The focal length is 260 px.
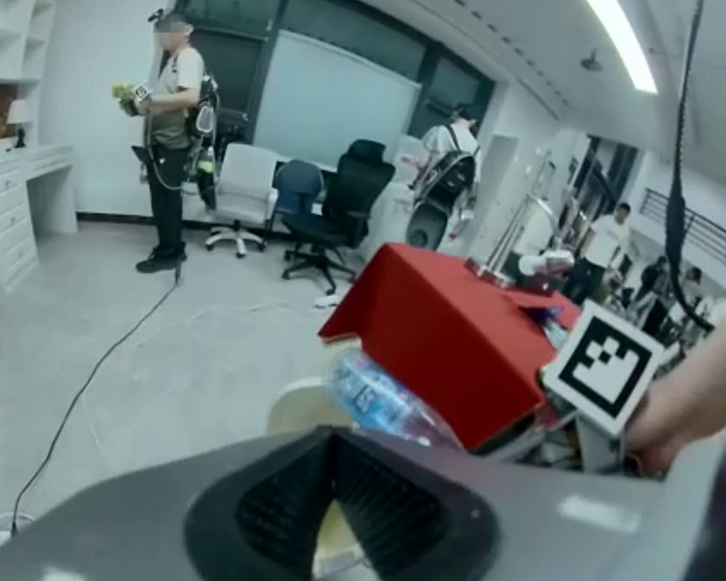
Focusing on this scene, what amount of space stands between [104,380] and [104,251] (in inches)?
48.77

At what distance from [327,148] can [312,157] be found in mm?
191

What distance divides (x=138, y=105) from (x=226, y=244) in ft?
4.279

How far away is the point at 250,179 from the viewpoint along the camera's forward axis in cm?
200.0

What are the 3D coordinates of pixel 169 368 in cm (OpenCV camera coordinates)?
(-81.0, 33.1, 88.5)

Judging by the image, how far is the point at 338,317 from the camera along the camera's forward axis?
727mm

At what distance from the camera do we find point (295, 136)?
235.2 centimetres

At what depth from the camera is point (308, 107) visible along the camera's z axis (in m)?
2.257

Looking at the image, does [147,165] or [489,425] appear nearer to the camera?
[489,425]

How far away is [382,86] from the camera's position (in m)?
2.435

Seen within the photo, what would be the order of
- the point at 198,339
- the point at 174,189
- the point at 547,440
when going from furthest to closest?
the point at 174,189 → the point at 198,339 → the point at 547,440

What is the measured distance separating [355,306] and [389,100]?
2.848m

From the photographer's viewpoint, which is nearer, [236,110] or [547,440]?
[547,440]

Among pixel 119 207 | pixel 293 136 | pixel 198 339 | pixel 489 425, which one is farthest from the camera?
pixel 293 136

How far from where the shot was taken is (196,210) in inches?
80.25

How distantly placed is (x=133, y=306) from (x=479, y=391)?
5.121ft

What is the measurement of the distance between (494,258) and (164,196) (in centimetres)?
172.1

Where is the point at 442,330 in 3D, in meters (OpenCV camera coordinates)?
(0.139, 0.069, 0.441)

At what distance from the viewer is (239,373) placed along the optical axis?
1021 millimetres

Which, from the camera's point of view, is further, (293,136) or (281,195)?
(293,136)

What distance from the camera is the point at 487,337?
0.367 meters

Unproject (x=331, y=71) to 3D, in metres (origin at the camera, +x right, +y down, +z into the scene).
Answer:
(-0.252, -2.200, 2.156)

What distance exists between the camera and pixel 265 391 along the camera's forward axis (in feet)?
3.284
